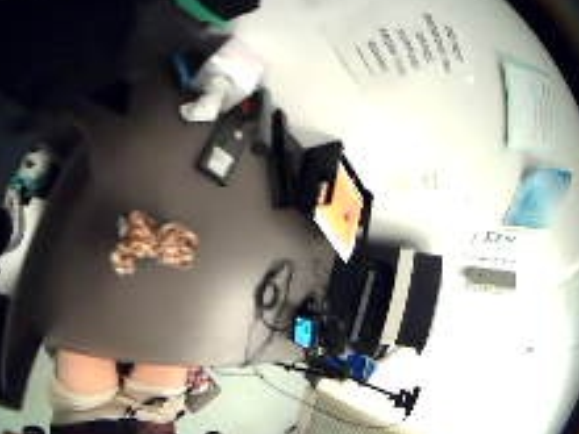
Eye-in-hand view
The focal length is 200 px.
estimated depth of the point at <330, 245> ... 86cm
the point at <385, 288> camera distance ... 104cm
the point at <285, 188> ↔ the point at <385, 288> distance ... 86cm
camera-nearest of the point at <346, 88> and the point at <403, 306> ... the point at <346, 88>
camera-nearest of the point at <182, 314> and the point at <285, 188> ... the point at <182, 314>
